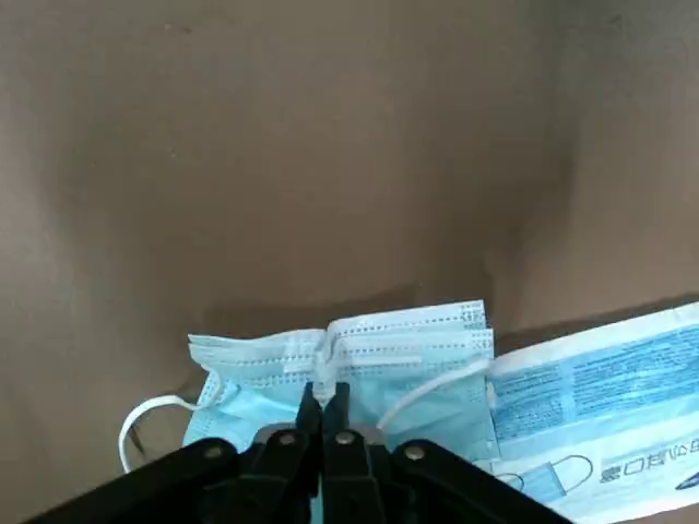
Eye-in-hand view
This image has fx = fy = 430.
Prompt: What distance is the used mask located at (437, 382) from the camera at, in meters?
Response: It's roughly 0.171 meters from the lens.

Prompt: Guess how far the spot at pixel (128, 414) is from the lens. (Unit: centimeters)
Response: Looks like 18.5 centimeters.

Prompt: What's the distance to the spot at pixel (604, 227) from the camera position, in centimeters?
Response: 17.4 centimeters from the camera.

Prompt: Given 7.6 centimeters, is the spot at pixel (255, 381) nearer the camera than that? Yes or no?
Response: No.

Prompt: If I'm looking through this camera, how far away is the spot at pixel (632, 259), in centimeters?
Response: It's about 18.2 centimeters away.

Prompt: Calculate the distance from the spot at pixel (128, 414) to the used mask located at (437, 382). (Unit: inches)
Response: Somewhere around 5.3 inches.

